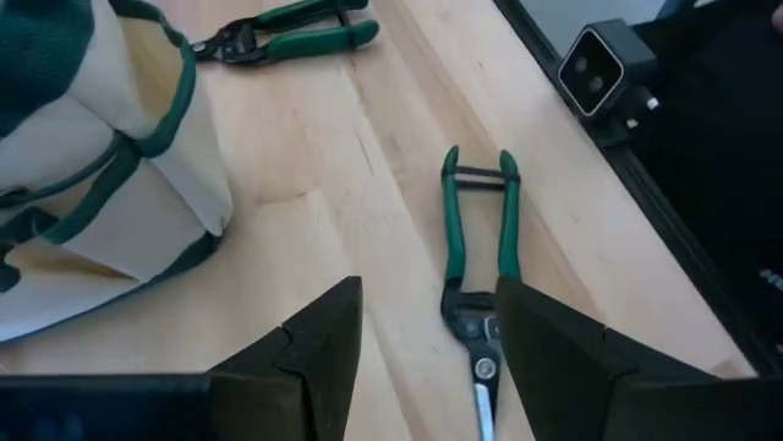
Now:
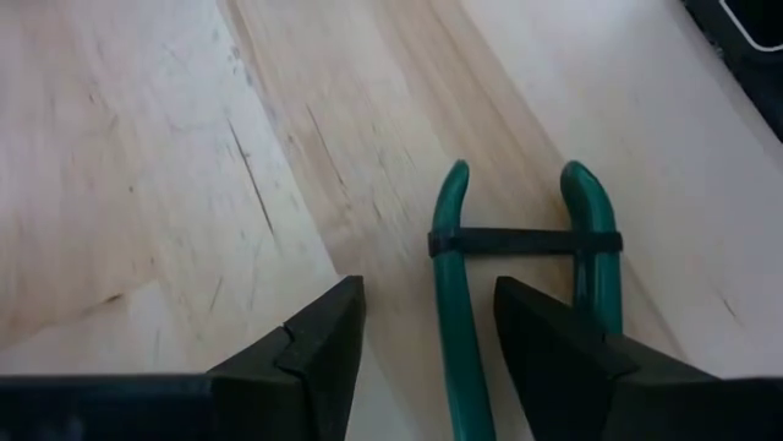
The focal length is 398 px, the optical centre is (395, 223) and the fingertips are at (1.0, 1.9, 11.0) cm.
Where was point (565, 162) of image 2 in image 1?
[500, 149]
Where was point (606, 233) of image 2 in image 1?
[514, 174]
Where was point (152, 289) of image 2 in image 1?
[318, 192]
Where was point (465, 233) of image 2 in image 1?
[456, 170]
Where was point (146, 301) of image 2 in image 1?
[315, 197]
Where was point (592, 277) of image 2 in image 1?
[508, 196]
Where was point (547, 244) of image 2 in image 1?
[488, 180]
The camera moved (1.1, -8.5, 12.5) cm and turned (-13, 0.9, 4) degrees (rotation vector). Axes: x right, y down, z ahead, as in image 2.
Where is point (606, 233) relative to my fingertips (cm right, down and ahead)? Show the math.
Match in image 1: (514, 174)
Lens distortion: small
Corrected for the turn = (514, 174) rotated by (13, -0.9, -4) degrees = (507, 70)
Shift in y = 70 − 233 = -163 px
Pixels from centre = 70 − 223 = -153 px
Depth = (focal length × move down − pixels from centre × move ahead) / shift = (398 × (-8.5) − (-153) × 12.5) / (-163) = (-3383 − (-1912.5)) / (-163) = -1470.5 / (-163) = 9.0 cm
Right of the camera = (x − centre x) × depth / focal length = (606 − 395) × 9.0 / 398 = 4.8 cm
Down from the camera = (y − centre y) × depth / focal length = (233 − 223) × 9.0 / 398 = 0.2 cm
From the fingertips = (right, down, depth) − fingertips = (4.8, 0.2, 9.0) − (1.0, 1.9, 11.0) = (3.8, -1.7, -2.0) cm
Would closing now pinch that exact spot? no
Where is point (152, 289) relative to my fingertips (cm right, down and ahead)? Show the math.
Match in image 1: (318, 192)
Lens distortion: small
Corrected for the turn = (318, 192) rotated by (13, -0.9, -4) degrees = (303, 104)
Shift in y = 104 − 289 = -185 px
Pixels from centre = 104 − 223 = -119 px
Depth = (focal length × move down − pixels from centre × move ahead) / shift = (398 × (-8.5) − (-119) × 12.5) / (-185) = (-3383 − (-1487.5)) / (-185) = -1895.5 / (-185) = 10.2 cm
Right of the camera = (x − centre x) × depth / focal length = (152 − 395) × 10.2 / 398 = -6.2 cm
Down from the camera = (y − centre y) × depth / focal length = (289 − 223) × 10.2 / 398 = 1.7 cm
From the fingertips = (right, down, depth) − fingertips = (-6.2, 1.7, 10.2) − (1.0, 1.9, 11.0) = (-7.2, -0.2, -0.8) cm
Would closing now pinch that exact spot? no
